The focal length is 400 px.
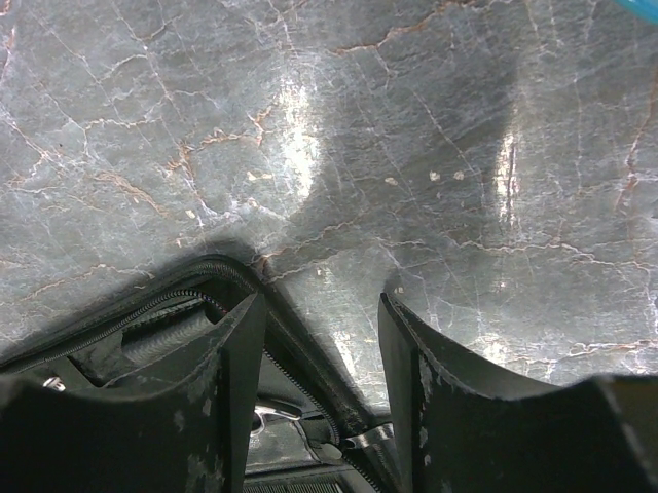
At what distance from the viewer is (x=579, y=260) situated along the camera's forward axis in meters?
0.125

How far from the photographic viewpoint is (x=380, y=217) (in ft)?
0.440

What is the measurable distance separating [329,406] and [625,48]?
6.18 inches

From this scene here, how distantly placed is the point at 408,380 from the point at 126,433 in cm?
6.4

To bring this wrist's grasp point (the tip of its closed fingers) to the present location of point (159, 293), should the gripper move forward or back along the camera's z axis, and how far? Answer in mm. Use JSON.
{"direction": "forward", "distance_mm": 22}

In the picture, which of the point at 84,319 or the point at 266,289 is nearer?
the point at 266,289

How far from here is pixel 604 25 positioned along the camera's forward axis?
95 millimetres

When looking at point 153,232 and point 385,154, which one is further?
point 153,232

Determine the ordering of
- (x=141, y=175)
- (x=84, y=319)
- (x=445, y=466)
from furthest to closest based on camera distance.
(x=84, y=319)
(x=141, y=175)
(x=445, y=466)

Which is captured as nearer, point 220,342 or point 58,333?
point 220,342

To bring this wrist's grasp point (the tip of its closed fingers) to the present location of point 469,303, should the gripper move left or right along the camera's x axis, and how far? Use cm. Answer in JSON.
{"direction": "right", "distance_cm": 5.3}

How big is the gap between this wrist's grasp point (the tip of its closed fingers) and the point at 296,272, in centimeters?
1.6

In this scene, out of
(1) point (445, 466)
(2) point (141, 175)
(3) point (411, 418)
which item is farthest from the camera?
(2) point (141, 175)

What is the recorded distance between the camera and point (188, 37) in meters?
0.120

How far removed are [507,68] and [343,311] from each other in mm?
99

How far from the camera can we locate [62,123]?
0.477 ft

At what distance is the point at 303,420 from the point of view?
185 millimetres

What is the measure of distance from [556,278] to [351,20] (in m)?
0.102

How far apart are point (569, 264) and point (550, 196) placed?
2.5 cm

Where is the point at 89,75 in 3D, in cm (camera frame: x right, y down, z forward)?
(-7.9, -5.8, 13.3)

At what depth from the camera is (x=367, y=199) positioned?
0.132 m

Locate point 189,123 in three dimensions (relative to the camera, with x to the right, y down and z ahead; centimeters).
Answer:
(-4.6, -4.1, 13.4)

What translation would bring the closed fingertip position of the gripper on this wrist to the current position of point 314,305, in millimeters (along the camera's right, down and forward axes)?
(-3, 2, 11)

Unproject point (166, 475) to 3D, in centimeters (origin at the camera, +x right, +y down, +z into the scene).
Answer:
(-2.5, 3.5, 6.1)

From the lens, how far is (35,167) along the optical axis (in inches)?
6.26

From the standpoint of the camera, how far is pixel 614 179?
111 mm

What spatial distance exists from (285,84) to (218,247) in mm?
68
